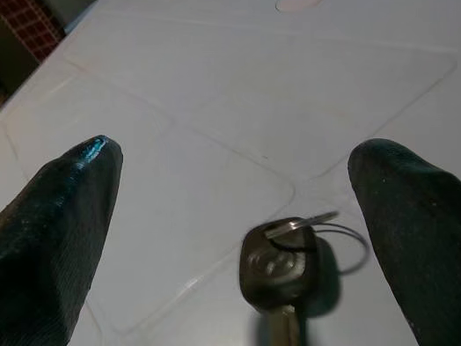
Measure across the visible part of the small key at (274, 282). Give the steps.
Physical size ≈ 2.9 cm
Endpoints: (239, 282), (317, 282)
Apparent size = 317 - 239 = 78 px
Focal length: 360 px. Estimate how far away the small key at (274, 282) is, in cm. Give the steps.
Depth = focal length * physical size / apparent size = 360 * 2.9 / 78 = 13.4 cm
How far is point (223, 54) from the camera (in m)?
0.306
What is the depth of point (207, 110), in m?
0.253
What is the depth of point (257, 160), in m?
0.195
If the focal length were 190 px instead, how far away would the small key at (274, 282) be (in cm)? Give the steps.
Depth = focal length * physical size / apparent size = 190 * 2.9 / 78 = 7.1 cm
